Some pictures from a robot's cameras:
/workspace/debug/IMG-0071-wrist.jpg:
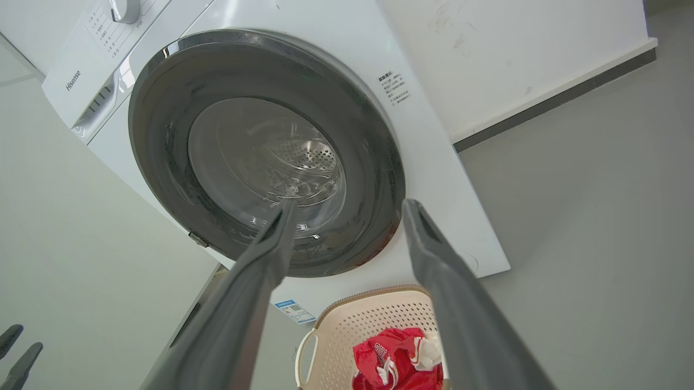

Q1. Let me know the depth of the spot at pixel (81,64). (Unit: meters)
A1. That's 0.428 metres.

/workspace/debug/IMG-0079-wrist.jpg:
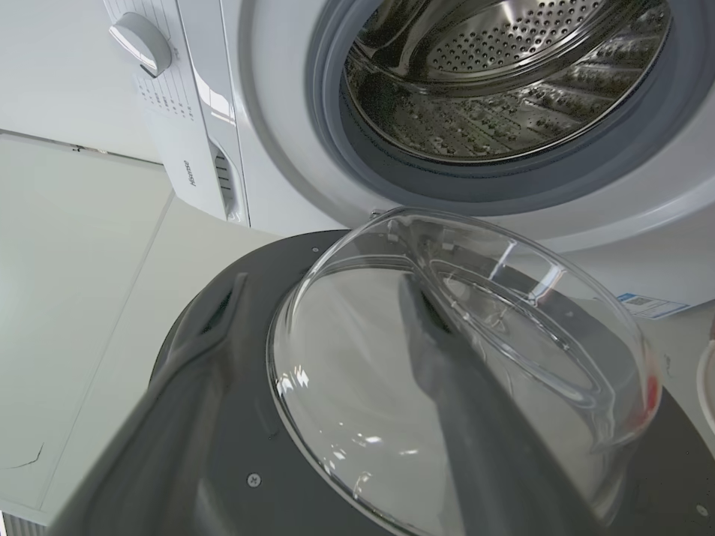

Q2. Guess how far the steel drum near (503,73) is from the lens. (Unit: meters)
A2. Approximately 0.676 metres.

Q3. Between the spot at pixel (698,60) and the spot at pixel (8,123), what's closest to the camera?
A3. The spot at pixel (698,60) is nearer the lens.

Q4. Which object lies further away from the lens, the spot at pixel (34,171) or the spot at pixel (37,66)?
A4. That's the spot at pixel (34,171).

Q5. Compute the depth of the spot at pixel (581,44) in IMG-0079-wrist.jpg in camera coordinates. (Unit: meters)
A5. Maybe 0.599 metres.

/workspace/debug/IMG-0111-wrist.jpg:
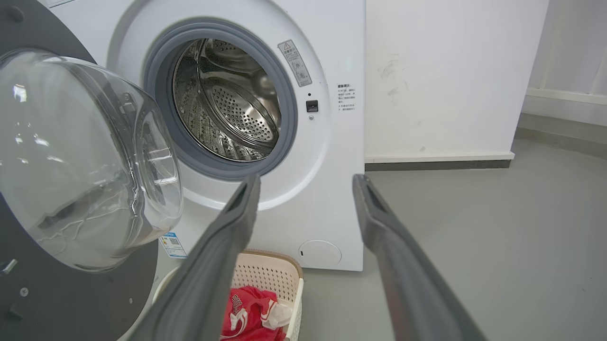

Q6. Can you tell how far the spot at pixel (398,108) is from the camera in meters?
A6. 0.985 metres from the camera.

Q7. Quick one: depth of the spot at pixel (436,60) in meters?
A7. Somewhere near 0.884 metres.

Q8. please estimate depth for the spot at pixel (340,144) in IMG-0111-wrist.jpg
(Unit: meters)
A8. The camera is 0.462 metres from the spot at pixel (340,144) in IMG-0111-wrist.jpg.

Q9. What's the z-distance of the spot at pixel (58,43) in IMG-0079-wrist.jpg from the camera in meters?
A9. Around 1.057 metres.

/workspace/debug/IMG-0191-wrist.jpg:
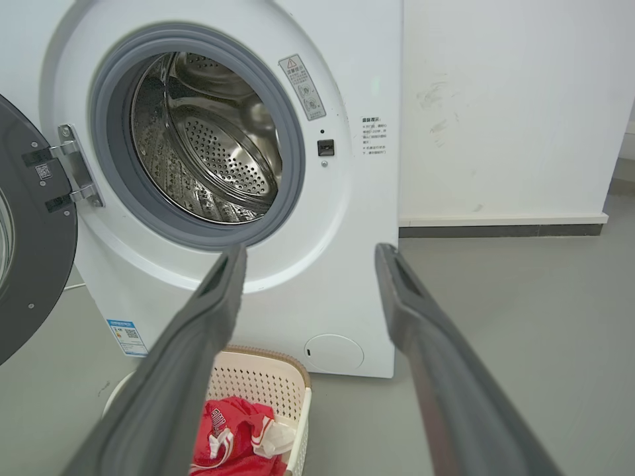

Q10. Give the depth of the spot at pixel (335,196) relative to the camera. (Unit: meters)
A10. The depth is 0.483 metres.

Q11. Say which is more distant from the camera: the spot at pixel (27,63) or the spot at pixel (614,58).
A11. The spot at pixel (614,58) is deeper.

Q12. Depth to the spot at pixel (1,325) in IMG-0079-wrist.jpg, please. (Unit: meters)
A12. It's about 1.139 metres away.

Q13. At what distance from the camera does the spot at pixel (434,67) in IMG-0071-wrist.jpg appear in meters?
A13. I'd estimate 0.905 metres.

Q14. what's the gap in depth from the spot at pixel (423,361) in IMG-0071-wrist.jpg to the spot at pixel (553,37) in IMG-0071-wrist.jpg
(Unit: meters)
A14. Just about 0.325 metres.

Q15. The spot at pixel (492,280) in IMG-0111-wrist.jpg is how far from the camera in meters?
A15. Around 0.594 metres.

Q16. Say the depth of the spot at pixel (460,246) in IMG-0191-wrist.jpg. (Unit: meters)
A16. I'd estimate 1.080 metres.

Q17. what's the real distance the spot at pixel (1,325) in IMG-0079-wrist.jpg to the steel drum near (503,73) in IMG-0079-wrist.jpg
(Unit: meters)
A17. I'd say 1.652 metres.

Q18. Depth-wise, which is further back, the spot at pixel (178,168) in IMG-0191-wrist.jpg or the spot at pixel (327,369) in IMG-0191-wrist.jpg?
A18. That would be the spot at pixel (178,168) in IMG-0191-wrist.jpg.

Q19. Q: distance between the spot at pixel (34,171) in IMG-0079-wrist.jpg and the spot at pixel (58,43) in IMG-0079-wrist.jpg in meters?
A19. 0.713 metres

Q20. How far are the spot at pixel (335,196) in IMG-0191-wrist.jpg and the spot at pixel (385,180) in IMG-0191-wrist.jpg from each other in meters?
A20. Close to 0.078 metres.

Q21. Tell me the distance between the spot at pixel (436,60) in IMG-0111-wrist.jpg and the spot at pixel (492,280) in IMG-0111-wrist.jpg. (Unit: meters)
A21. Around 0.765 metres.

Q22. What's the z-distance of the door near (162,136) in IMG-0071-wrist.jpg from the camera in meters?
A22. Roughly 0.451 metres.

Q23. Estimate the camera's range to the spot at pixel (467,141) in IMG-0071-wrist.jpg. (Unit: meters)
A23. It's roughly 1.027 metres from the lens.

